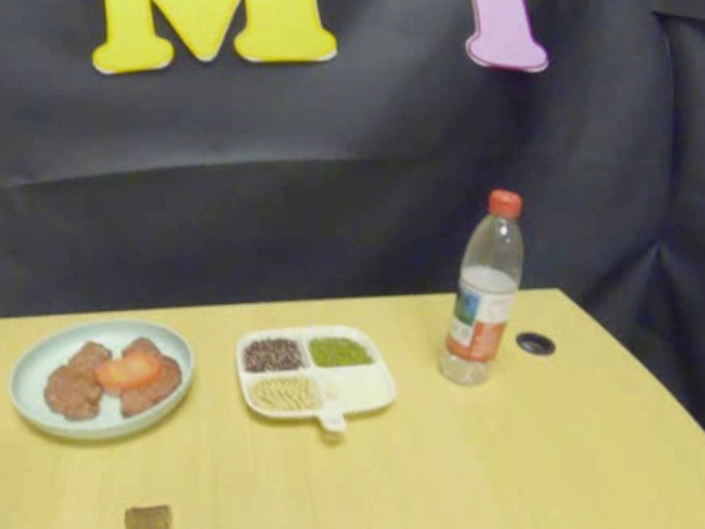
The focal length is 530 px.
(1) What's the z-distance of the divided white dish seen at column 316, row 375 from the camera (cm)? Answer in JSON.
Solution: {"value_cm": 53.6}
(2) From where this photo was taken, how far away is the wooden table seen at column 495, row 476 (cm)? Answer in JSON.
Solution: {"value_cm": 44.0}
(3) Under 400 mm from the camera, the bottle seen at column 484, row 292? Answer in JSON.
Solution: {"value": false}
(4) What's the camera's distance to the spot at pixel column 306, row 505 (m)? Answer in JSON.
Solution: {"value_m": 0.380}
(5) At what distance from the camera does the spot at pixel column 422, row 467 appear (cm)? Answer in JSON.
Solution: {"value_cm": 44.3}
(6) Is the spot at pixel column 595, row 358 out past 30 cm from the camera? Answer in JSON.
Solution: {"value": true}
